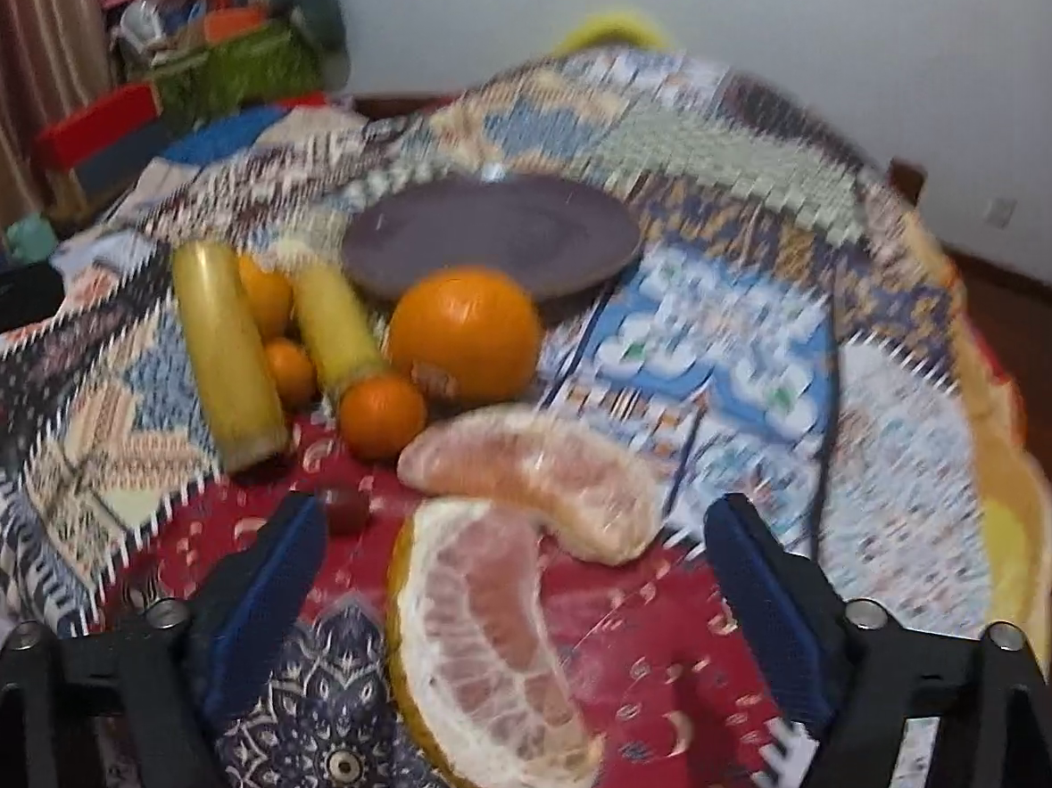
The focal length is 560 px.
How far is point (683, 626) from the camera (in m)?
0.17
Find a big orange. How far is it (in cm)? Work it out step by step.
Pixel: (466, 334)
Endpoints: (390, 320), (540, 347)
Size in the image = √((540 - 390)² + (347 - 320)²) = 152 px
True size ≈ 6.6 cm
Distance from the camera = focal length × true size / size in the image = 560 × 6.6 / 152 = 24.3 cm
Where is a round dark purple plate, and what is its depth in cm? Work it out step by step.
Pixel: (555, 233)
Endpoints: (344, 238), (641, 238)
Size in the image = 641 - 344 = 297 px
True size ≈ 19.2 cm
Distance from the camera = focal length × true size / size in the image = 560 × 19.2 / 297 = 36.2 cm
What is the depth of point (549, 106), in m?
0.57
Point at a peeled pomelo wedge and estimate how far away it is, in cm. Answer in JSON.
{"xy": [481, 684], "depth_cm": 14.0}
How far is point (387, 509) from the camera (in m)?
0.21
